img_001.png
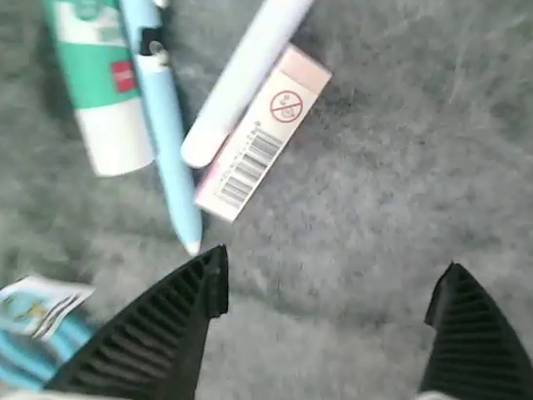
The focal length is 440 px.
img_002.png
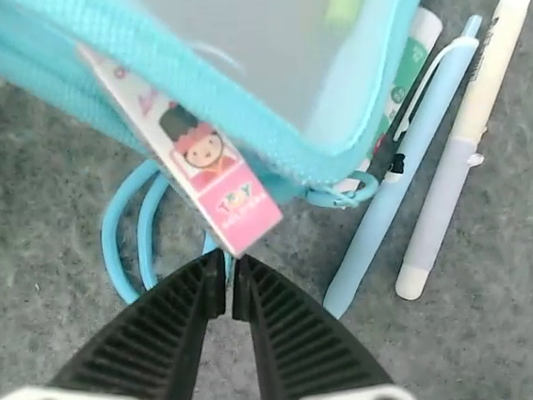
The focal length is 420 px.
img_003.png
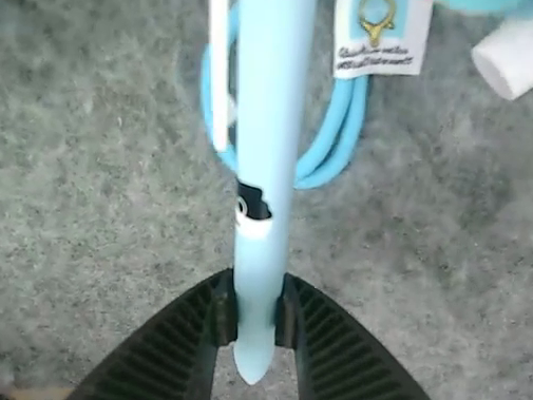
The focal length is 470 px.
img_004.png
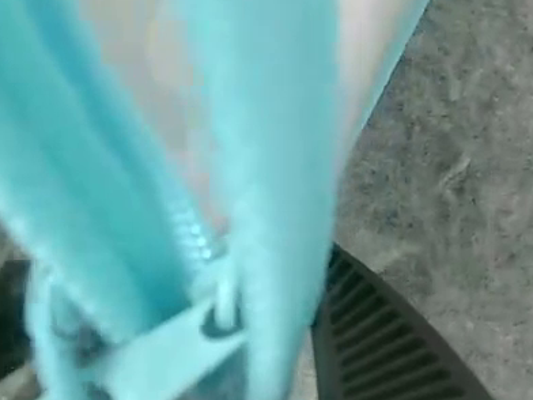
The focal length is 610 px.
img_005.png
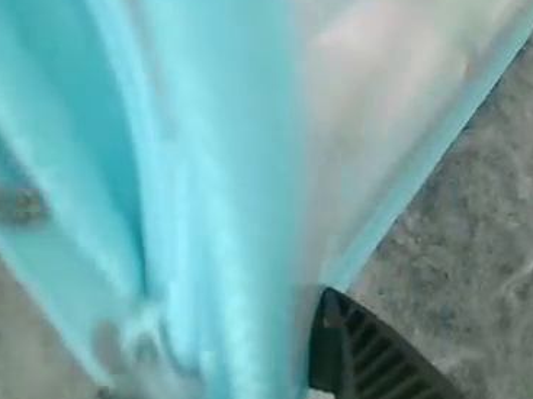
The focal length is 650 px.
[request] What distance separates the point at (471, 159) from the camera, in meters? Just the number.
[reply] 0.210
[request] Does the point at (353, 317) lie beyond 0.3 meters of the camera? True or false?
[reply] false
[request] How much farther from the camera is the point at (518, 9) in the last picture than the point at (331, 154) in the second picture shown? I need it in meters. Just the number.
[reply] 0.093
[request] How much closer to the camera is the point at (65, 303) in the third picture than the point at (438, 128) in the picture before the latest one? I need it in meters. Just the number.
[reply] 0.030
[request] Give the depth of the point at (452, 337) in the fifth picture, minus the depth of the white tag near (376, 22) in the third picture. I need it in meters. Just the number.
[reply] 0.065
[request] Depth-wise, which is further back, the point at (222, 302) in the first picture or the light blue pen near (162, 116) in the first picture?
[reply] light blue pen near (162, 116) in the first picture
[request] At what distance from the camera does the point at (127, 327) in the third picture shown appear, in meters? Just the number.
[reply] 0.191
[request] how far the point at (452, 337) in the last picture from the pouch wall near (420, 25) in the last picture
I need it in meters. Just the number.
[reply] 0.099
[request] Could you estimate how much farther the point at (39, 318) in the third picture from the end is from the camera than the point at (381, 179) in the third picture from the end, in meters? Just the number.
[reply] 0.026
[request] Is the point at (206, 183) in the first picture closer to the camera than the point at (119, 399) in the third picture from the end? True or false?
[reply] false
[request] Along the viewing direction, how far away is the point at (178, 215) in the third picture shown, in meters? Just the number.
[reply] 0.171
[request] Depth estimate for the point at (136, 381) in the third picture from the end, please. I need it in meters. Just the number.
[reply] 0.089
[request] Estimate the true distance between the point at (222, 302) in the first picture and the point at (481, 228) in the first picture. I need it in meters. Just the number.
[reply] 0.108
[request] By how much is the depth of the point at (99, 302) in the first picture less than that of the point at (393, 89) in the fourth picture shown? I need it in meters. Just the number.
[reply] 0.028
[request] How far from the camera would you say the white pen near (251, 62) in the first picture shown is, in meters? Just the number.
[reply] 0.136
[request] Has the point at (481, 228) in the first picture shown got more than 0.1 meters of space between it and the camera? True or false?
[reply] true
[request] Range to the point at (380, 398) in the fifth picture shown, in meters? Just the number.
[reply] 0.100
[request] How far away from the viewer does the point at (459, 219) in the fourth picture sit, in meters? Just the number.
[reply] 0.220
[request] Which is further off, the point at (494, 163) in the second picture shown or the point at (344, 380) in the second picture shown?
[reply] point at (494, 163) in the second picture shown
